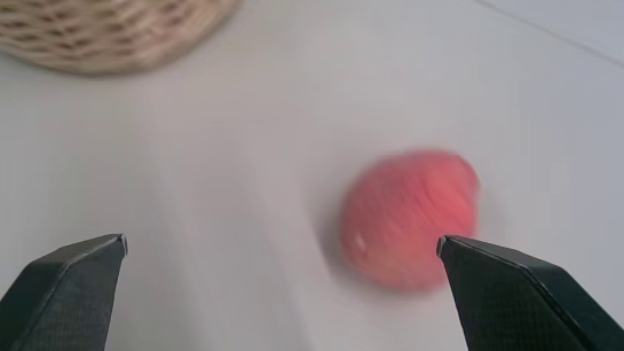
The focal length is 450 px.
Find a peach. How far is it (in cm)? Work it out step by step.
Pixel: (409, 218)
Edge pixels: (337, 221), (478, 221)
Apparent size = 478 - 337 = 141 px
Real size ≈ 5.6 cm
Depth = focal length × real size / apparent size = 450 × 5.6 / 141 = 17.9 cm
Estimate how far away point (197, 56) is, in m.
0.285
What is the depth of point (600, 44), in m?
0.275
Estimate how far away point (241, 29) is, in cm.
29.4
